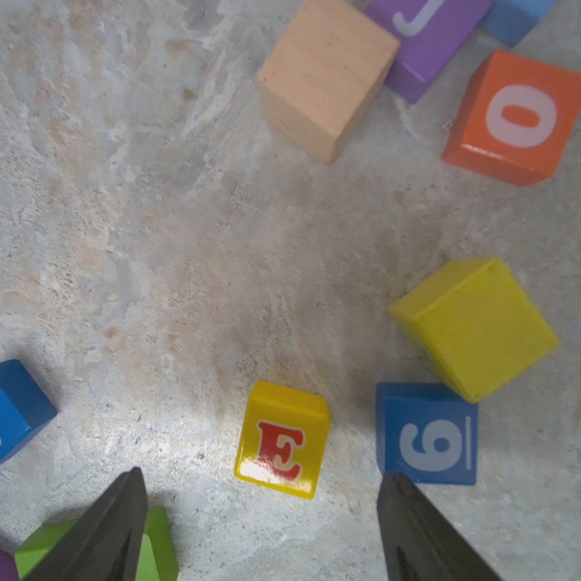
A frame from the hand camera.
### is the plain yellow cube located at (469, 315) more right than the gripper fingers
Yep.

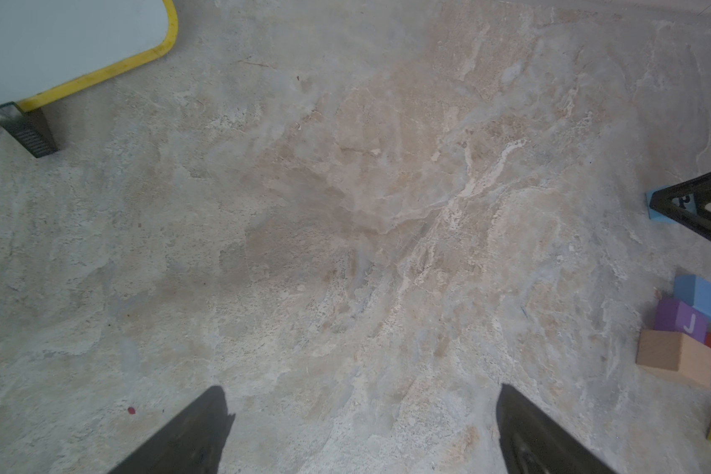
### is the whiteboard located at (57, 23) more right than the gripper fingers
Nope.

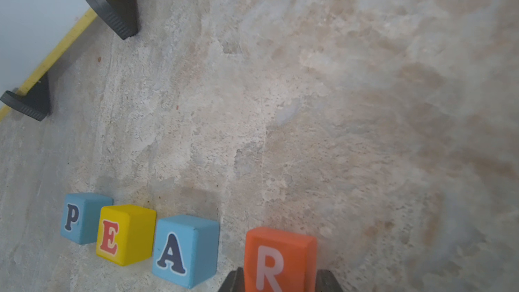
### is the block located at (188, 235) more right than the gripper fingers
Nope.

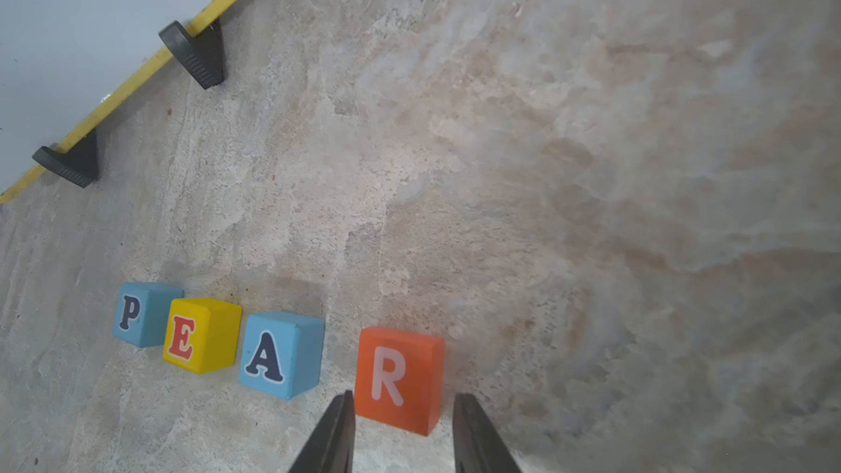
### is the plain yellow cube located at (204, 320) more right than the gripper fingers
Nope.

